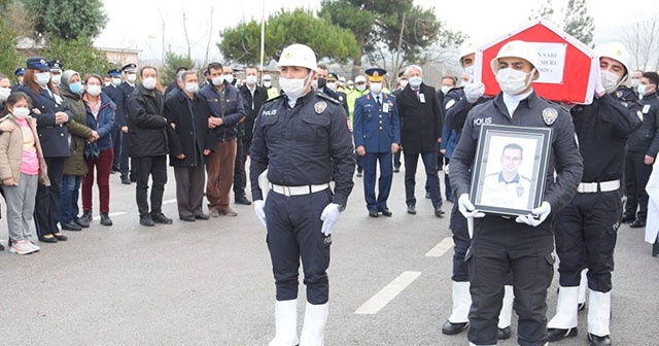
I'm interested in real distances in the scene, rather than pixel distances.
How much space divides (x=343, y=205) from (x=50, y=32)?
27.4 metres

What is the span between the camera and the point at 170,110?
10.3 m

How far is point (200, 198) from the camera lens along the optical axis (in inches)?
417

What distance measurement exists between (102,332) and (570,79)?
387 centimetres

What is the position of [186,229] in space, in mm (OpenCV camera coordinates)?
(-1870, 736, 9844)

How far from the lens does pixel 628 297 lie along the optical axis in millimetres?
6805

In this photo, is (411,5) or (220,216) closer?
(220,216)

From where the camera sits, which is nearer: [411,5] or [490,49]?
[490,49]

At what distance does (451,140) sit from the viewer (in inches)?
402

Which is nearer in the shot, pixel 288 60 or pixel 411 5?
pixel 288 60

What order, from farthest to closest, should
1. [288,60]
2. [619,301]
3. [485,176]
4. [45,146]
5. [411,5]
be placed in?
[411,5] > [45,146] > [619,301] > [288,60] > [485,176]

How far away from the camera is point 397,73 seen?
138 feet

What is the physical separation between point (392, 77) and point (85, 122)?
33337 millimetres

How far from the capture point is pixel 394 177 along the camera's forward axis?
15664mm

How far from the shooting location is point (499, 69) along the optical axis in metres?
4.45

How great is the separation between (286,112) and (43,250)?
4389mm

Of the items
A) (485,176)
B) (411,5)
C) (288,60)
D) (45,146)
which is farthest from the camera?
(411,5)

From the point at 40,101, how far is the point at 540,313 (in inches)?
259

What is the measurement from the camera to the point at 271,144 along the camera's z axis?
5.37 metres

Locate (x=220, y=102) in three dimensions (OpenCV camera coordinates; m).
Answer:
(-1.56, -1.01, 10.77)

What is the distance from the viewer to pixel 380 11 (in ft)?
142

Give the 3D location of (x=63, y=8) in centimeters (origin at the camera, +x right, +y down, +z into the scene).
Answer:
(-1045, -645, 2948)

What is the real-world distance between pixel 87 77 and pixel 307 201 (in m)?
6.12
